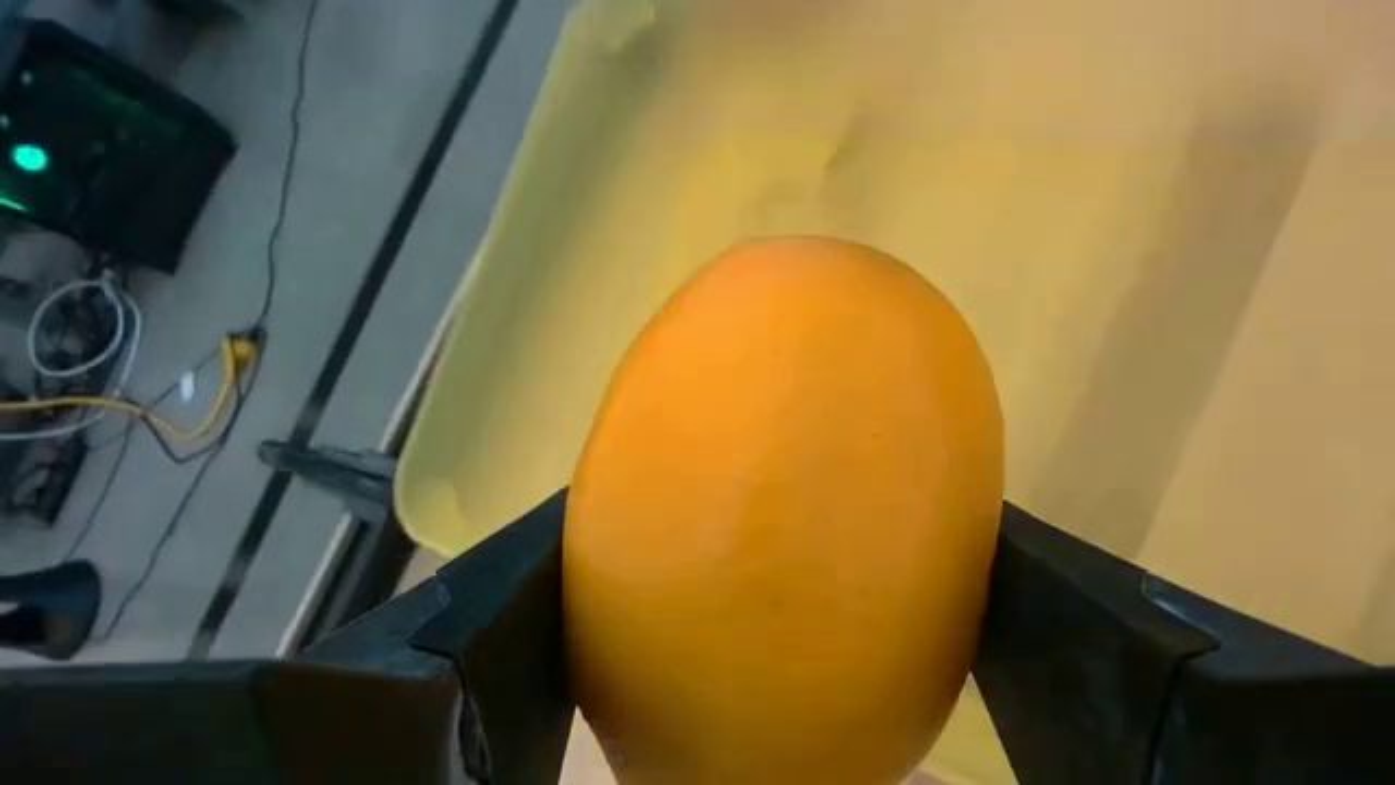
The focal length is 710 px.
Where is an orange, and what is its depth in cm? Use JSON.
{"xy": [787, 513], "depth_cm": 7.2}
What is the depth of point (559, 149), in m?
0.235
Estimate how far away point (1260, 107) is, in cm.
18.7
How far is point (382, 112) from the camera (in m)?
1.817
